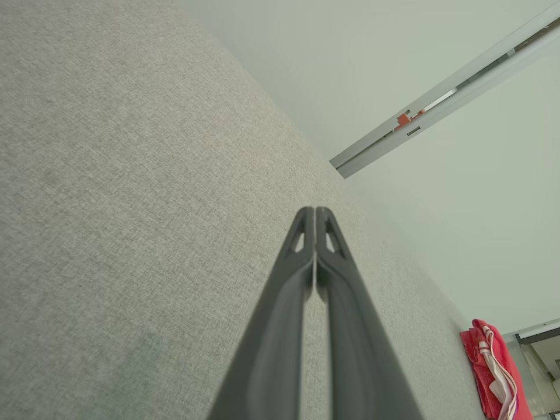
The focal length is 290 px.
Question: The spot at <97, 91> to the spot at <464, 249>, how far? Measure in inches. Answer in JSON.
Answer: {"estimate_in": 40.1}

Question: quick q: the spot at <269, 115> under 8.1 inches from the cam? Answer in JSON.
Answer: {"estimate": false}

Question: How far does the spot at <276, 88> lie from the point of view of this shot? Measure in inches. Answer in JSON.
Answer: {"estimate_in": 27.8}

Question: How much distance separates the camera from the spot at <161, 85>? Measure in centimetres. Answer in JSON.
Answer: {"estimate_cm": 25.1}

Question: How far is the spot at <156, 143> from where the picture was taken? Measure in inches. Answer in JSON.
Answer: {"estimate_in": 8.5}

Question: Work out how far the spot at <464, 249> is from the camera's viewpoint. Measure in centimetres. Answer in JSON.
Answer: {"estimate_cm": 87.6}

